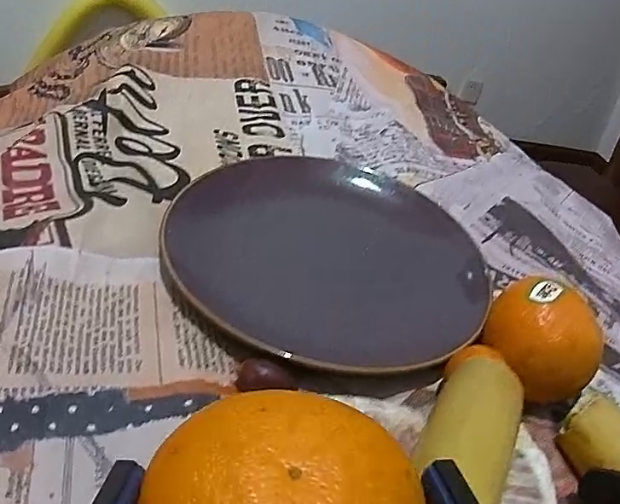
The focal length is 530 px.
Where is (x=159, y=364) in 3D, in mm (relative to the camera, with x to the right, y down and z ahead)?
(-67, 49, 224)

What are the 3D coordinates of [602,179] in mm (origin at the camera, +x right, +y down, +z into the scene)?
(1383, -391, 2212)

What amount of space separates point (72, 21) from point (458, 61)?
4.233 ft

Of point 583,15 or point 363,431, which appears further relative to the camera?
point 583,15

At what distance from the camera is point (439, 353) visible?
9.86 inches

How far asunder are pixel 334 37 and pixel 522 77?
4.831 feet

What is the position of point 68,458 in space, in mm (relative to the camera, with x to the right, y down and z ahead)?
(-93, 77, 175)

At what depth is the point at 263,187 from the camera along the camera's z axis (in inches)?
13.79

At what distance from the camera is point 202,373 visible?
0.23m

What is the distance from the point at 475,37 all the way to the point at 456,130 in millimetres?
1383

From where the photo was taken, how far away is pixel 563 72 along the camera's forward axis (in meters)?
1.93

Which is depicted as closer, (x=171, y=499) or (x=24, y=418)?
(x=171, y=499)

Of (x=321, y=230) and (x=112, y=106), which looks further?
(x=112, y=106)

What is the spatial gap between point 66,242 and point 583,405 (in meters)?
0.28

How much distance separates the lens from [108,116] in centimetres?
43.2

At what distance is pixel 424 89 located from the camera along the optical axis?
67.5 cm

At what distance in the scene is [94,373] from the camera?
211 millimetres

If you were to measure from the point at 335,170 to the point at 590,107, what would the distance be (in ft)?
7.31

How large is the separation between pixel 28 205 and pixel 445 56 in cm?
172.6

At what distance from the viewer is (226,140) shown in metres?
0.46

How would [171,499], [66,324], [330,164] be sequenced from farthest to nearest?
1. [330,164]
2. [66,324]
3. [171,499]

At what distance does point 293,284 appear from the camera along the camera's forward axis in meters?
0.29

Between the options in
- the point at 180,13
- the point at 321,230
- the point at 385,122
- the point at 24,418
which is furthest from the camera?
the point at 180,13
